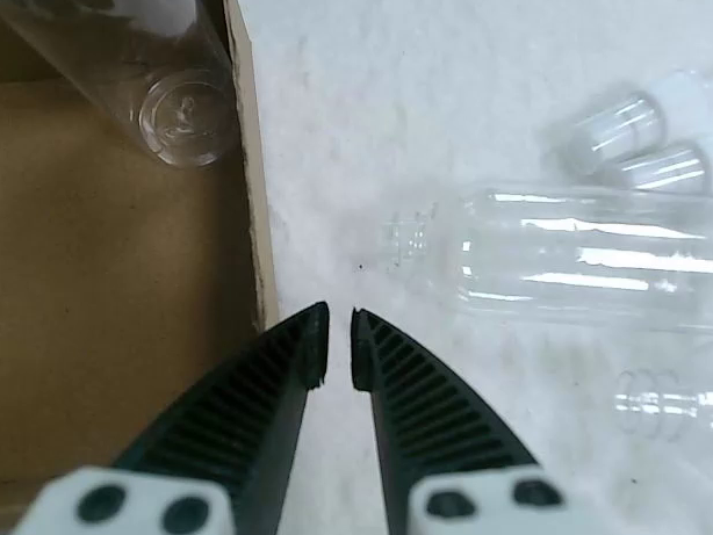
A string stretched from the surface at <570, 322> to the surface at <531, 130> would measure 73 mm.
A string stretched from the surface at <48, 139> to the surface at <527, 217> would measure 184 mm.
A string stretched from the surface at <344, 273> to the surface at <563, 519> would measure 124 mm.
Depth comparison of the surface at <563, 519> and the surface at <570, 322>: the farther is the surface at <570, 322>.
